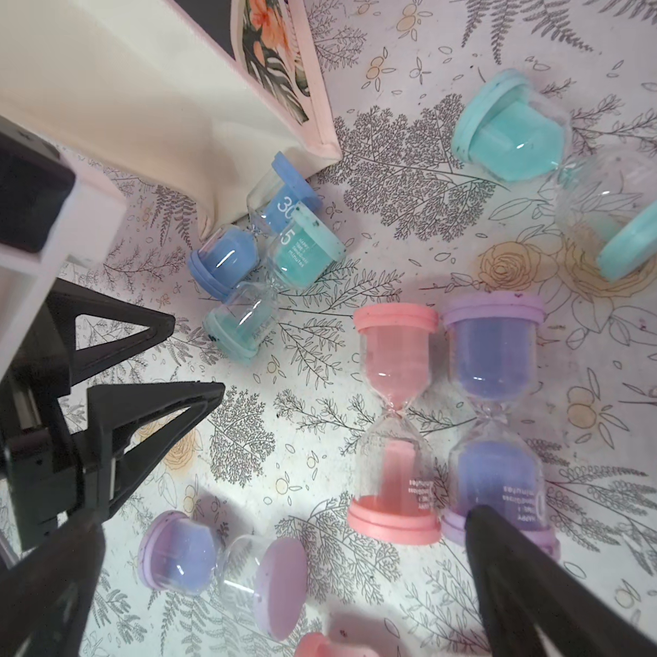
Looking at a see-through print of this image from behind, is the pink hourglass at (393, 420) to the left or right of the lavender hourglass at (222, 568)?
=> left
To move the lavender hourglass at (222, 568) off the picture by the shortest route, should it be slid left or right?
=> left
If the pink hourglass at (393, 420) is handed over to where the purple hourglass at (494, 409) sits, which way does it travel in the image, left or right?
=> right
